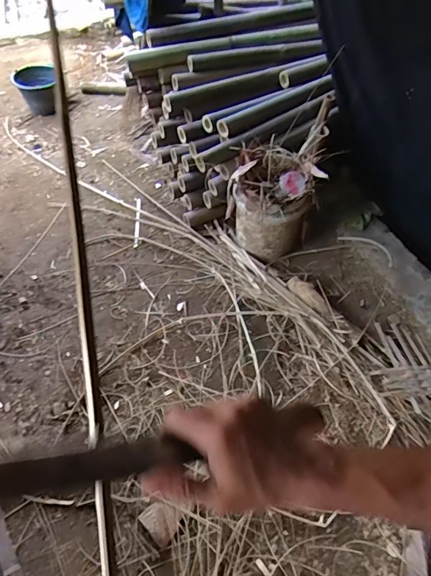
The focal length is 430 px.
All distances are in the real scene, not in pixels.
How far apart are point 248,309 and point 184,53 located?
1255 mm

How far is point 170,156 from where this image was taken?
79.43 inches

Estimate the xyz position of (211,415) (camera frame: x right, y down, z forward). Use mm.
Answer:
(-3, 103, 350)

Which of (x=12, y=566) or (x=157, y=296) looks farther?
(x=157, y=296)

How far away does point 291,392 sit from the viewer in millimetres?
1527

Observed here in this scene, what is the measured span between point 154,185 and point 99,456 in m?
1.931

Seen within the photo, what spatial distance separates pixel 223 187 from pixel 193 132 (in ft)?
0.873

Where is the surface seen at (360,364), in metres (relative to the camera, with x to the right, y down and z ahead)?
(0.519, 0.272, 1.551)

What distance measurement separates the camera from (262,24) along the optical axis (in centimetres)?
187.9

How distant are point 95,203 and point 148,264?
48.3cm

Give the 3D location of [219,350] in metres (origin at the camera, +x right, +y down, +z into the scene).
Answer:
(0.015, 0.231, 1.594)

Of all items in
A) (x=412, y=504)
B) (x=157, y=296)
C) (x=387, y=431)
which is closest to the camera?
(x=412, y=504)

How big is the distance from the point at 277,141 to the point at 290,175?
24.0 centimetres

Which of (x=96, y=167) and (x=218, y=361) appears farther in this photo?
(x=96, y=167)

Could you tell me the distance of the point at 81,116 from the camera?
8.153ft

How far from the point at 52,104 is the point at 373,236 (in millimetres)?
1886

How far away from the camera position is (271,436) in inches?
13.69

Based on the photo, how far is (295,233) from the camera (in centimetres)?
175.5

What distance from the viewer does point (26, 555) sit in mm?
1192

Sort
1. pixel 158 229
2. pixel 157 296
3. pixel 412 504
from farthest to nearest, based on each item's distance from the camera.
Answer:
pixel 158 229 > pixel 157 296 > pixel 412 504

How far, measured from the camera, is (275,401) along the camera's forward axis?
4.989ft

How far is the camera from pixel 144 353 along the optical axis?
5.329ft

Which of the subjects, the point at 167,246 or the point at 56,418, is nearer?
the point at 56,418
